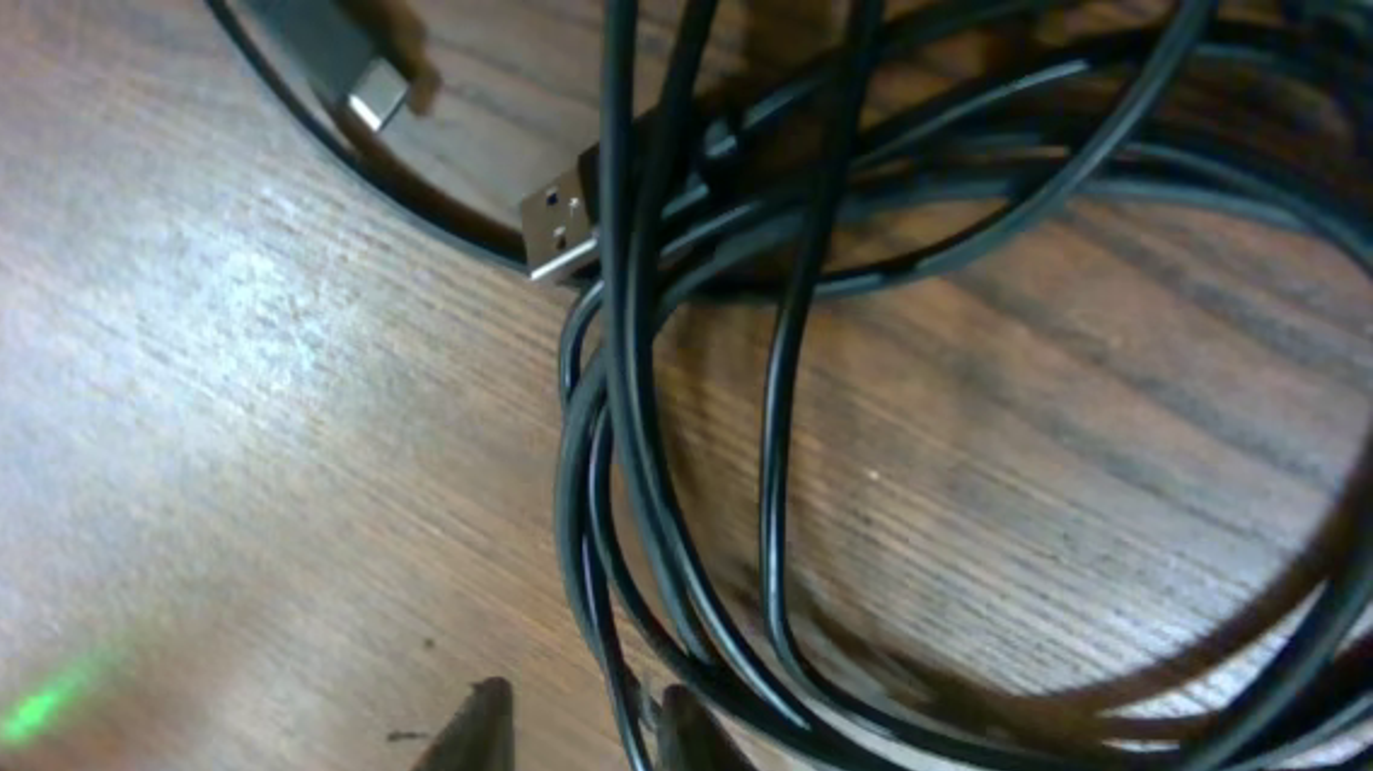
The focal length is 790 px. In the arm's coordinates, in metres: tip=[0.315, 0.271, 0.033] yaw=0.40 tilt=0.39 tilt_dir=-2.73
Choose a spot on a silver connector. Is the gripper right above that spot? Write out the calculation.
Silver connector: pixel (554, 209)
Spot straight below the gripper: (664, 591)
Error right in the picture ≈ -0.022 m
Error up in the picture ≈ 0.054 m
Picture right, in the arm's axes = (cos(yaw), sin(yaw)) = (cos(0.40), sin(0.40)) = (0.921, 0.389)
Picture up, in the arm's axes = (-sin(yaw), cos(yaw)) = (-0.389, 0.921)
Move = error right * picture right + error up * picture up = -0.022 * (0.921, 0.389) + 0.054 * (-0.389, 0.921) = (-0.041, 0.041) m
New position = tip + move = (0.315, 0.271) + (-0.041, 0.041) = (0.274, 0.312) m
Length of the move = sqrt((-0.041)^2 + 0.041^2) = 0.058 m
Lined up (within 0.02 m)? 0.058 >= 0.02, so no
